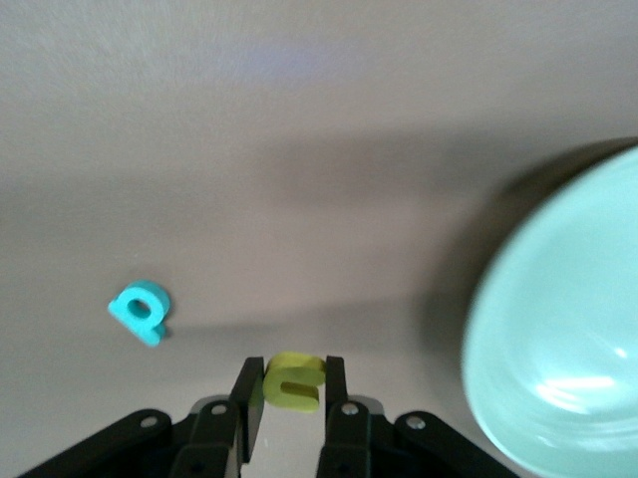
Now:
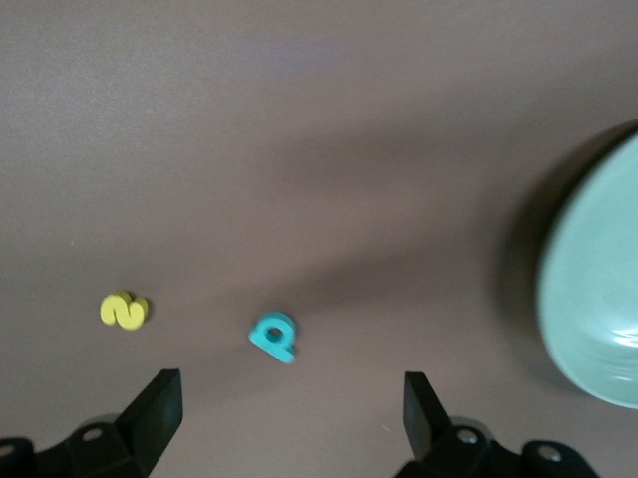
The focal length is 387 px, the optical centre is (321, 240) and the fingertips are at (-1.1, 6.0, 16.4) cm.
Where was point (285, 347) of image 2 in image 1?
[151, 326]
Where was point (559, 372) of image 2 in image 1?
[477, 420]
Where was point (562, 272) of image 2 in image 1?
[502, 308]
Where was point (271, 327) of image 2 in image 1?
[139, 299]
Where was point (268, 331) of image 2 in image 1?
[134, 302]
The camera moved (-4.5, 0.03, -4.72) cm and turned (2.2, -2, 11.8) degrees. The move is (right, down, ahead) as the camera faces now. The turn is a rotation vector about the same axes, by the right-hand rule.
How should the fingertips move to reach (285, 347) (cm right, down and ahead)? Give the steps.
In image 1: (151, 326)
Lens distortion: small
Without the rotation = (151, 326) rotated by (-2.2, 2, -11.8) degrees = (188, 372)
Shift in x = 188 - 285 = -97 px
Pixels from centre = 188 - 321 = -133 px
Depth = (focal length * move right - pixels from centre * move ahead) / shift = (387 * (-4.5) - (-133) * (-4.72)) / (-97) = (-1741.5 - 627.76) / (-97) = -2369.26 / (-97) = 24.4 cm
Right of the camera = (x - centre x) * depth / focal length = (285 - 321) * 24.4 / 387 = -2.3 cm
Down from the camera = (y - centre y) * depth / focal length = (347 - 240) * 24.4 / 387 = 6.7 cm
Offset = (right, down, depth) - fingertips = (-2.3, 6.7, 24.4) - (-1.1, 6.0, 16.4) = (-1.2, 0.7, 8.0) cm
Between the fingers? no
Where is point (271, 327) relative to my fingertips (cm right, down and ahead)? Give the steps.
In image 1: (139, 299)
Lens distortion: small
Without the rotation = (139, 299) rotated by (-2.2, 2, -11.8) degrees = (171, 348)
Shift in x = 171 - 271 = -100 px
Pixels from centre = 171 - 321 = -150 px
Depth = (focal length * move right - pixels from centre * move ahead) / shift = (387 * (-4.5) - (-150) * (-4.72)) / (-100) = (-1741.5 - 708) / (-100) = -2449.5 / (-100) = 24.5 cm
Right of the camera = (x - centre x) * depth / focal length = (271 - 321) * 24.5 / 387 = -3.2 cm
Down from the camera = (y - centre y) * depth / focal length = (327 - 240) * 24.5 / 387 = 5.5 cm
Offset = (right, down, depth) - fingertips = (-3.2, 5.5, 24.5) - (-1.1, 6.0, 16.4) = (-2.1, -0.5, 8.1) cm
Between the fingers? no
